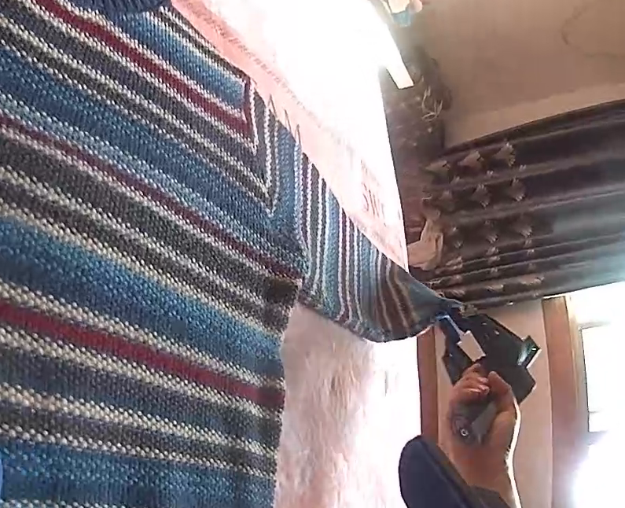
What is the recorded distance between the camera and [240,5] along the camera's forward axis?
1.638 ft

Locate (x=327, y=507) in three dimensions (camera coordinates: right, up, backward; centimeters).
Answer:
(2.4, -23.8, -42.0)

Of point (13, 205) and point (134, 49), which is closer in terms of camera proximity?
point (13, 205)

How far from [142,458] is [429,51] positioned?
2.496 m

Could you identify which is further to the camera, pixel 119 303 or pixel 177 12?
pixel 177 12

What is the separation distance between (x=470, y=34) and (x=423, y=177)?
0.893 metres

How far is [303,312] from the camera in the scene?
448mm

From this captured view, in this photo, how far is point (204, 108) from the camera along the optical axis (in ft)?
1.165

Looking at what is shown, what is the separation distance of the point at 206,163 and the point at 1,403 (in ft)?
0.741

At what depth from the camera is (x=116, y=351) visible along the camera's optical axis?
0.758ft

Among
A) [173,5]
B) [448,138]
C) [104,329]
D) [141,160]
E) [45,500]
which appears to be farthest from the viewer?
[448,138]

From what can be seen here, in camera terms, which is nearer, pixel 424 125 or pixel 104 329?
pixel 104 329

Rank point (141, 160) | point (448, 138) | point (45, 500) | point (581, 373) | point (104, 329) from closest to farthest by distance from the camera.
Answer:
point (45, 500), point (104, 329), point (141, 160), point (581, 373), point (448, 138)

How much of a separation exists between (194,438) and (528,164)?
268.2 centimetres

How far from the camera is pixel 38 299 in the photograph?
196mm

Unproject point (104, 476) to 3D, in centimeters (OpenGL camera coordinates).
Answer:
(-9.9, -10.9, -20.4)

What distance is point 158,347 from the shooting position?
259 millimetres

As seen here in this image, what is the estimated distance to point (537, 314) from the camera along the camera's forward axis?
92.06 inches

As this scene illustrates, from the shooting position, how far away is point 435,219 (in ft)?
8.771

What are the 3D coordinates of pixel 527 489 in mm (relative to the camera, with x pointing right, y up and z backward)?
(1146, -1101, -2058)

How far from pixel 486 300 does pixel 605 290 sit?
70.9 cm

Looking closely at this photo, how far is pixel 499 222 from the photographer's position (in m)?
2.527

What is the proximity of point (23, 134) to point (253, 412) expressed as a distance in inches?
9.17
